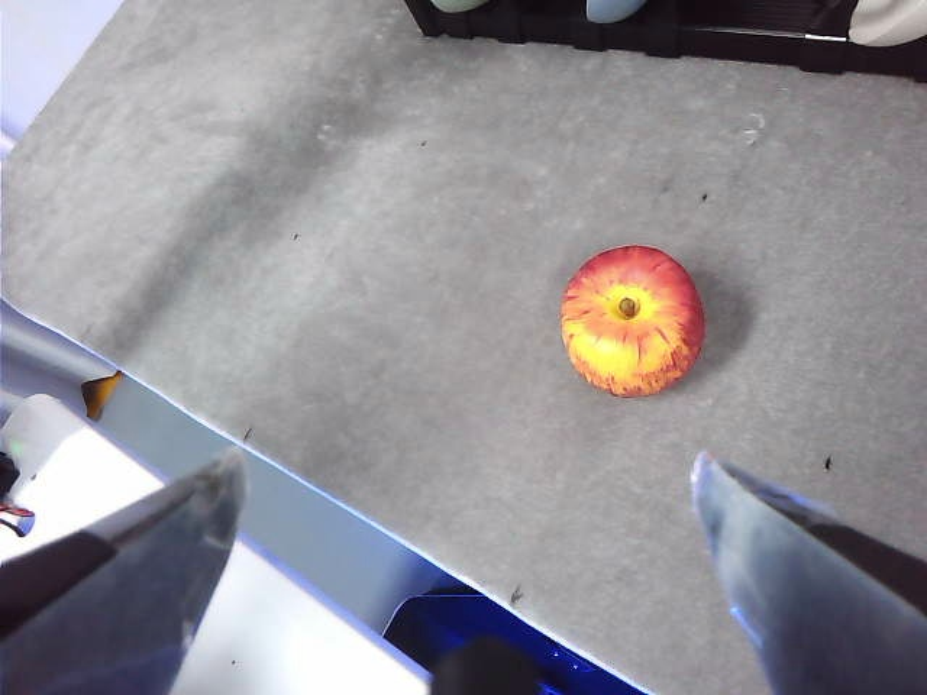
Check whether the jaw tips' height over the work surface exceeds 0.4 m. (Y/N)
N
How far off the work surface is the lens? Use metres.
0.337 m
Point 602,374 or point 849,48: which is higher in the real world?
point 602,374
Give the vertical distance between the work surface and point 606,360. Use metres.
0.056 m
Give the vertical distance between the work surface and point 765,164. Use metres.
0.000 m
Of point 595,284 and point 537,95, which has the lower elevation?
point 537,95
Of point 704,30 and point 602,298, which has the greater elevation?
point 602,298
